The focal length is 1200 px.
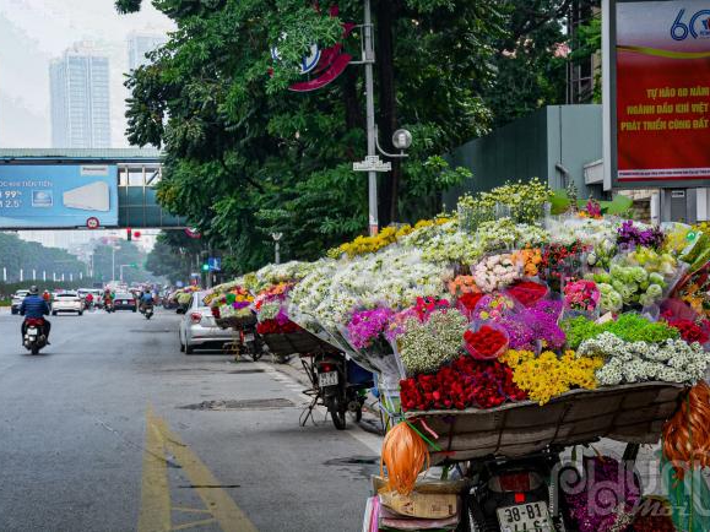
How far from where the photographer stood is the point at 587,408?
5392 millimetres

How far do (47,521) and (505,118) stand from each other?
102 ft

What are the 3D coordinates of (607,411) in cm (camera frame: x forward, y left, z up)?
(544, -115, -66)

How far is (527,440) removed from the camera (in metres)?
5.34

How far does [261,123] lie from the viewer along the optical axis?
2609 cm

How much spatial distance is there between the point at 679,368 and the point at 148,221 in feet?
240

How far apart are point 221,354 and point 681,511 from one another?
24808 mm

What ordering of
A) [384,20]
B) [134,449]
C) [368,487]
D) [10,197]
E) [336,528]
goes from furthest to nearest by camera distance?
[10,197] > [384,20] > [134,449] > [368,487] > [336,528]

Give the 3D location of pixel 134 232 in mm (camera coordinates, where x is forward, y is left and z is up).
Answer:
(78689, 14546, 2222)

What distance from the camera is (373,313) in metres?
5.94

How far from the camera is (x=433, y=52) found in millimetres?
25469

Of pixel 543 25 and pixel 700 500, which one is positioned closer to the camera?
pixel 700 500

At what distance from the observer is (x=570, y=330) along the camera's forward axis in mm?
5415

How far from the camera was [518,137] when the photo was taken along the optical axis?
27205mm

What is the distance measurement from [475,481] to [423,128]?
65.4 feet

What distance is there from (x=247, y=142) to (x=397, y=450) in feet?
76.4

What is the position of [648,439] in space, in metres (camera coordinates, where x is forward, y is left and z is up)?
(5.64, -1.38, -0.82)

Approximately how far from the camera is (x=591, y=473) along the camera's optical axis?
5.91m

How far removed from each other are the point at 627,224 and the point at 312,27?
16.5m

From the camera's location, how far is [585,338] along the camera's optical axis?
17.5 feet

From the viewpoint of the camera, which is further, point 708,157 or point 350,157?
point 350,157

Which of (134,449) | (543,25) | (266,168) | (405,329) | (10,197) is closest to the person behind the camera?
(405,329)

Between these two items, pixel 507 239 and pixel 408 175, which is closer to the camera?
pixel 507 239
